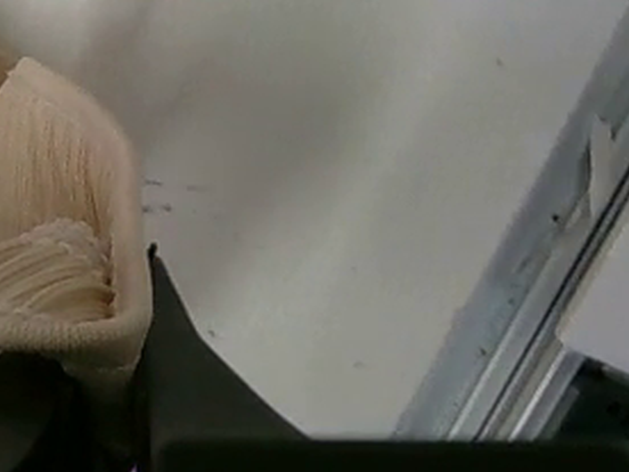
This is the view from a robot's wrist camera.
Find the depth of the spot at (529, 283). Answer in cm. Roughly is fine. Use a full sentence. The spot at (529, 283) has a depth from the camera of 38cm.
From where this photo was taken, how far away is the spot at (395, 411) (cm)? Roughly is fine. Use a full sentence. By my estimate, the spot at (395, 411) is 37cm from the camera.
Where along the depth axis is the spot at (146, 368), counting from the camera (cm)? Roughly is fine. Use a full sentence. From the viewpoint of this photo, the spot at (146, 368) is 10cm away.
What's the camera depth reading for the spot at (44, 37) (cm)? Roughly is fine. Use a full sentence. Seen from the camera, the spot at (44, 37) lies at a depth of 31cm.
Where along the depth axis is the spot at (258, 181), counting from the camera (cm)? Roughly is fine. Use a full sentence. Relative to the camera, the spot at (258, 181) sits at a depth of 34cm.
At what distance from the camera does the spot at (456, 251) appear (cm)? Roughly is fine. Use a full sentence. In camera coordinates, the spot at (456, 251) has a depth of 36cm.
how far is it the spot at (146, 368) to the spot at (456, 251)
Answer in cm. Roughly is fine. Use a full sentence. The distance separating the spot at (146, 368) and the spot at (456, 251) is roughly 27cm.
